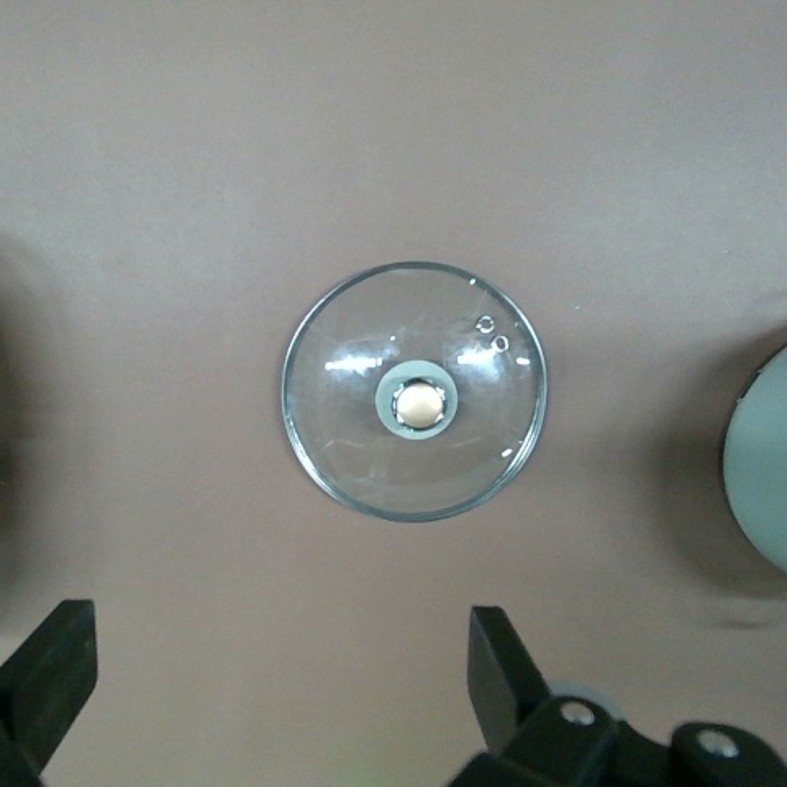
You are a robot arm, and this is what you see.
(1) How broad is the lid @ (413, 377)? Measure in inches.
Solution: 9.5 inches
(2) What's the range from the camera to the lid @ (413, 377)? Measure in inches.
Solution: 21.1 inches
